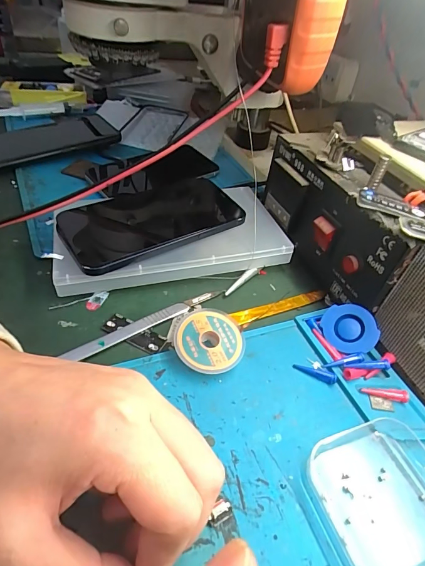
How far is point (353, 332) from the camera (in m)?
0.24
